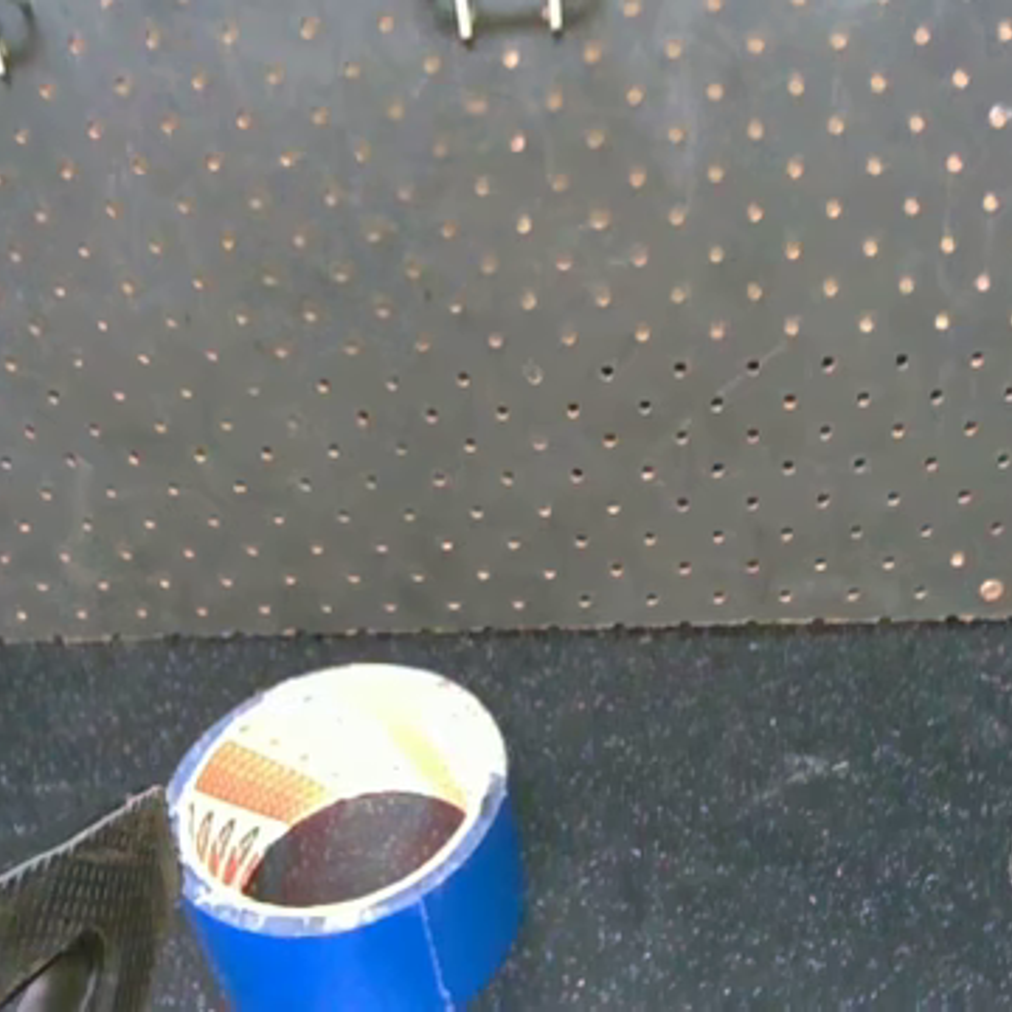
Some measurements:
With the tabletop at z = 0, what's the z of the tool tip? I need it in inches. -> roughly 6.0 inches
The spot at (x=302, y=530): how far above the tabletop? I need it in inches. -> roughly 1.8 inches
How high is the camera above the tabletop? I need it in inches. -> roughly 9.1 inches
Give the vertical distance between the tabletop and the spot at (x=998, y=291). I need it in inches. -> roughly 4.9 inches
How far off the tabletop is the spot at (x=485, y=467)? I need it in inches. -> roughly 2.7 inches
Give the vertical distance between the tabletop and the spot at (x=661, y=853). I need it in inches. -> roughly 0.0 inches
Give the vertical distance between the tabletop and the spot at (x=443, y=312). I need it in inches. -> roughly 5.0 inches
